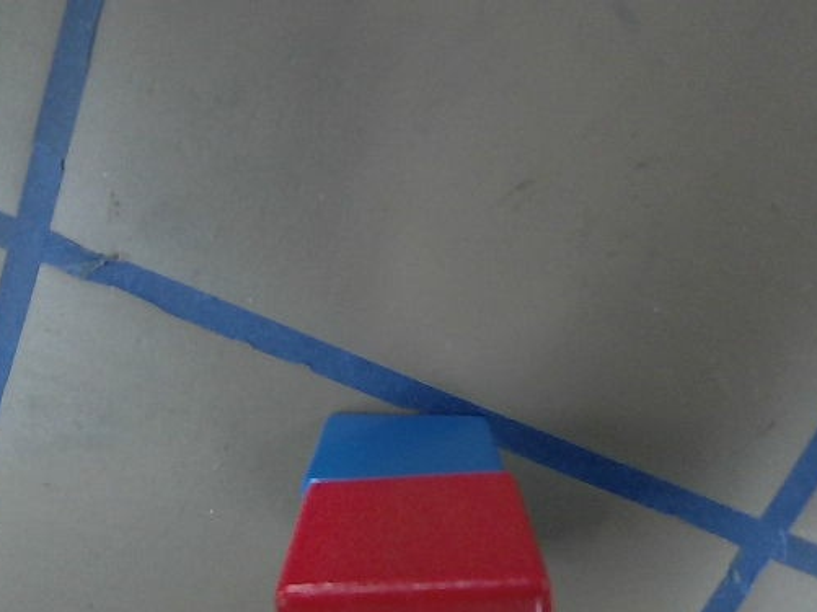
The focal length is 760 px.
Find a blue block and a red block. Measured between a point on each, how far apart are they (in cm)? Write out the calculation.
Blue block: at (361, 444), depth ~ 20.2 cm
Red block: at (416, 604), depth ~ 13.6 cm
Gap across the image ~ 2.6 cm
Depth gap = 20.2 - 13.6 = 6.6 cm
Straight-line distance = sqrt(gap across the image**2 + depth gap**2) = sqrt(2.6**2 + 6.6**2) = 7.1 cm
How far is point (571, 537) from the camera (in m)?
0.235
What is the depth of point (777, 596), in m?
0.238
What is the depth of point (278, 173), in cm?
20.8
